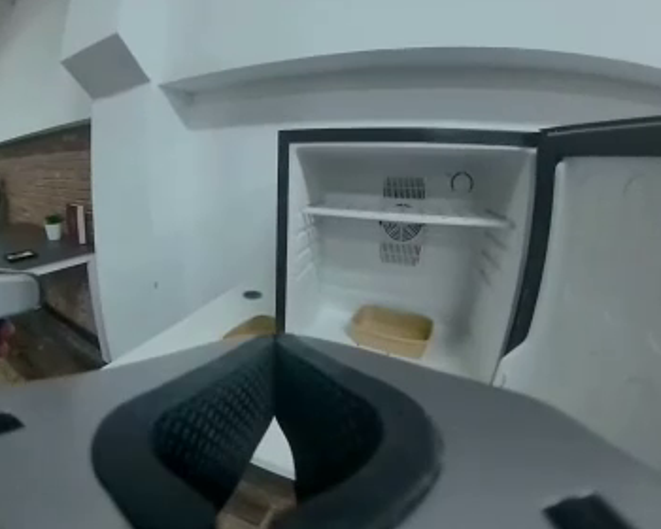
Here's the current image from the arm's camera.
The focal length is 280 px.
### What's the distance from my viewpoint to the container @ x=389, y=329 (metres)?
About 0.642 metres.

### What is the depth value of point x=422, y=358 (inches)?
About 23.7 inches.

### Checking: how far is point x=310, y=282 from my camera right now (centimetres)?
About 62.3 centimetres.

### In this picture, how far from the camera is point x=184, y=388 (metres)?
About 0.073 metres.

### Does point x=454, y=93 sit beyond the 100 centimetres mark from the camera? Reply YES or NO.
NO.

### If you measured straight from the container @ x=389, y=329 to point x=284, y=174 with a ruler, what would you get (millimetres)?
About 404 millimetres.

